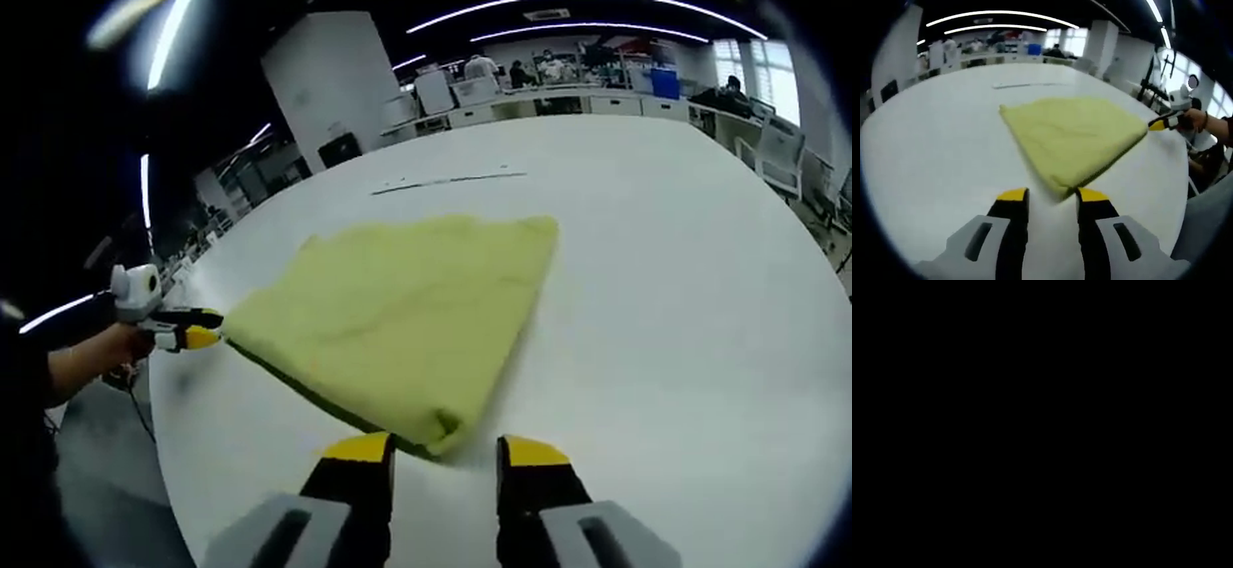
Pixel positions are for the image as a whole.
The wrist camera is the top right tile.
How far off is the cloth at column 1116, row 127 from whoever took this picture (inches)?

9.9 in

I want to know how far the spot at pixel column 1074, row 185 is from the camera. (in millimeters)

129 mm

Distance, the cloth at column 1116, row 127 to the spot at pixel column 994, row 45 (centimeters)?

609.8 cm

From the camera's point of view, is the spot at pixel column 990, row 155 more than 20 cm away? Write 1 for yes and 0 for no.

0

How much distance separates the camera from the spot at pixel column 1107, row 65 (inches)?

140.4 in

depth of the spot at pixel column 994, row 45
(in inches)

156.4 in

